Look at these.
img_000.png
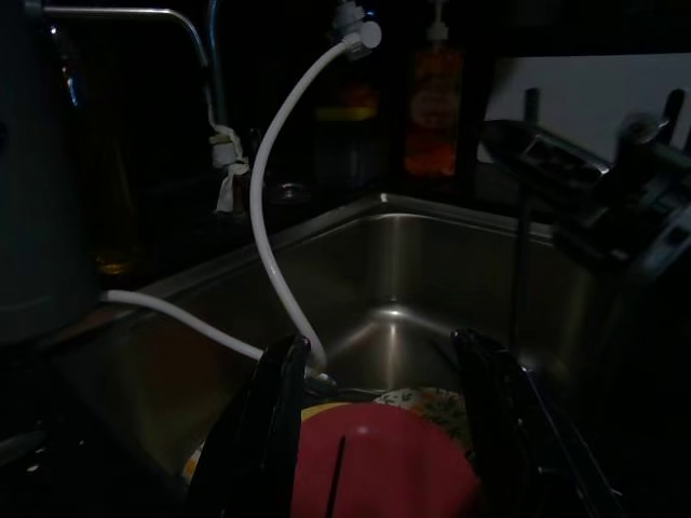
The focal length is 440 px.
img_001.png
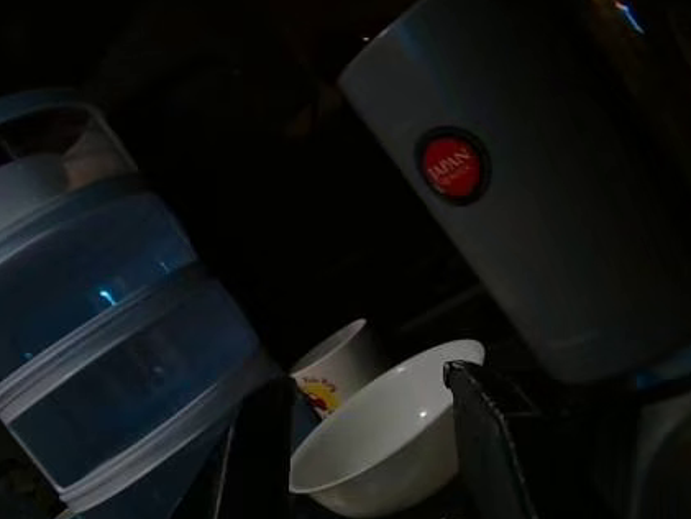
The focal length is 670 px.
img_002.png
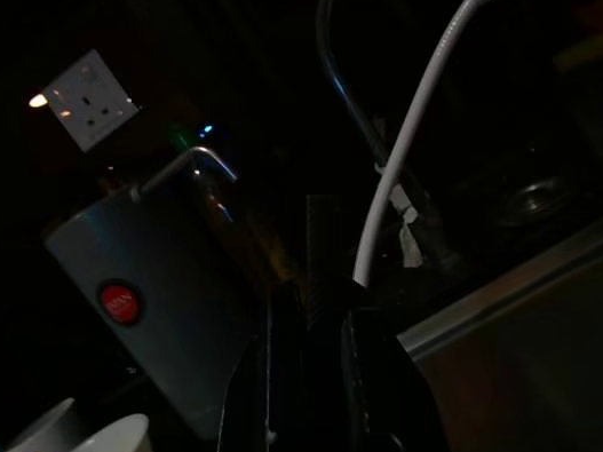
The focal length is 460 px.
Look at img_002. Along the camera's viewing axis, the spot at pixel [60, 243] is 40.8 cm out.
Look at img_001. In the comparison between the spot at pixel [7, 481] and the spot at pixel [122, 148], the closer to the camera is the spot at pixel [122, 148].
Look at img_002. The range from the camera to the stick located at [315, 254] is 10.4 cm.
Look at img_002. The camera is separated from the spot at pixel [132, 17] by 49.7 cm.
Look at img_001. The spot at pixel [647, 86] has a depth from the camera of 39.1 cm.
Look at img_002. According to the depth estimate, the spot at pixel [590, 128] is 47.1 cm from the camera.
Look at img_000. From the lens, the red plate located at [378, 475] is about 46.8 cm away.
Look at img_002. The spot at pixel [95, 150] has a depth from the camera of 53.2 cm.
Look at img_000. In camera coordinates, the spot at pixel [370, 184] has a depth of 73.5 cm.
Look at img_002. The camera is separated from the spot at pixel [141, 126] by 52.4 cm.
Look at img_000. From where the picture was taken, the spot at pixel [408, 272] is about 70.0 cm away.
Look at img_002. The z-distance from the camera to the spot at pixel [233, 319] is 44.0 cm.
